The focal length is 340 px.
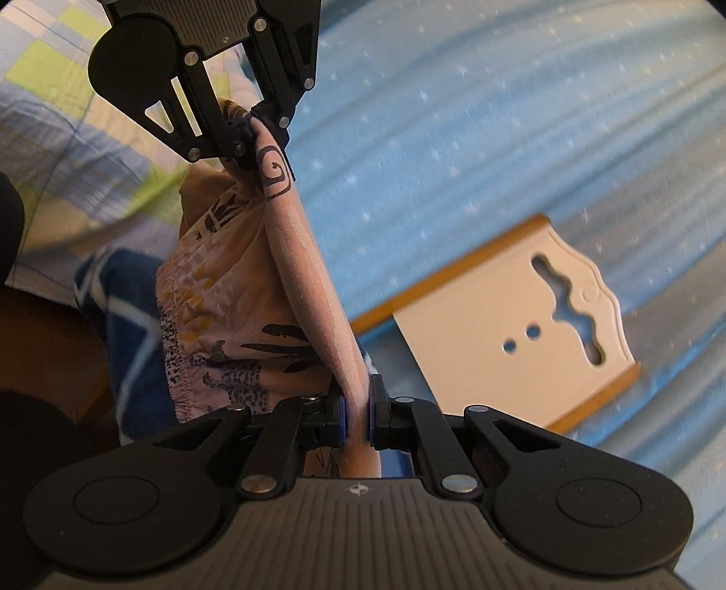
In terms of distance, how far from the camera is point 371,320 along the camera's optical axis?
60.9 cm

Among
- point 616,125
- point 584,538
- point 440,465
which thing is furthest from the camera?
point 616,125

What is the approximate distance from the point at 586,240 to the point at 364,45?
2.301ft

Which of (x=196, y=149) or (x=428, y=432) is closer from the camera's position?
(x=428, y=432)

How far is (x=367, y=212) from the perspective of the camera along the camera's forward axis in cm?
60.8

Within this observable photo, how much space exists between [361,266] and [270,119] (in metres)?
0.477

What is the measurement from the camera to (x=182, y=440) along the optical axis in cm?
6.8

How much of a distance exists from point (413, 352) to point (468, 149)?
0.390 metres

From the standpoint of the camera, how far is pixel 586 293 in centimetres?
50.2

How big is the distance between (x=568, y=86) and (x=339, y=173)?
0.534 m

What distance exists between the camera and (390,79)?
0.627m

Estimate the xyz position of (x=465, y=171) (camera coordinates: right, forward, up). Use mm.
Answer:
(190, 566, 254)

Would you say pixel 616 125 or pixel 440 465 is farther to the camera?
pixel 616 125

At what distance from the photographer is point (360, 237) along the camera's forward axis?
61.2 centimetres

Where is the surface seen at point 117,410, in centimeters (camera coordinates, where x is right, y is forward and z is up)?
(-20.4, 22.1, -8.4)

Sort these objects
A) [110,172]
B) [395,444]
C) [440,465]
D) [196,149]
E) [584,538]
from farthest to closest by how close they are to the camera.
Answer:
[110,172]
[196,149]
[395,444]
[440,465]
[584,538]

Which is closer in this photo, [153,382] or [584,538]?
[584,538]

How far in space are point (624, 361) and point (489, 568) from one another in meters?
0.601

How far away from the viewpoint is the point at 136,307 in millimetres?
259

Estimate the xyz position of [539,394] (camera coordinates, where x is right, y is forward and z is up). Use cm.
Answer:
(29.2, 49.2, -13.9)

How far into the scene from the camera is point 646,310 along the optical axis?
0.454 m

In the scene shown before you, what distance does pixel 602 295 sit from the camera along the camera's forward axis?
1.607 feet

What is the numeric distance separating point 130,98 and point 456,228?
548mm
